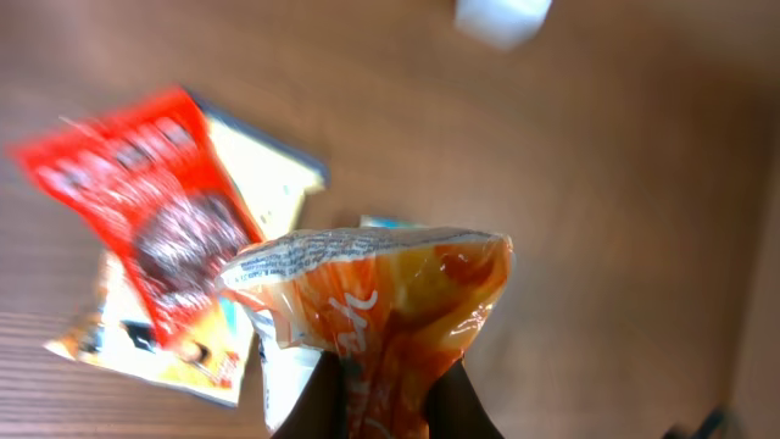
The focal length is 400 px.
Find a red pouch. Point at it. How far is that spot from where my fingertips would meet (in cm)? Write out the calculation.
Where the fingertips would meet: pixel (386, 361), depth ≈ 9.5 cm
Red pouch: pixel (131, 168), depth ≈ 26.8 cm
Ahead = object depth - fingertip depth = 26.8 - 9.5 = 17.3 cm
Right of the fingertips ≈ -17.7 cm
Down from the fingertips ≈ -6.9 cm
Straight-line distance = sqrt(ahead^2 + right^2 + down^2) = sqrt(17.3^2 + (-17.7)^2 + (-6.9)^2) = 25.7 cm
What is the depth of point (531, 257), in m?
0.513
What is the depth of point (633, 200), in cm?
60.0
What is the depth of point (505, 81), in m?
0.473
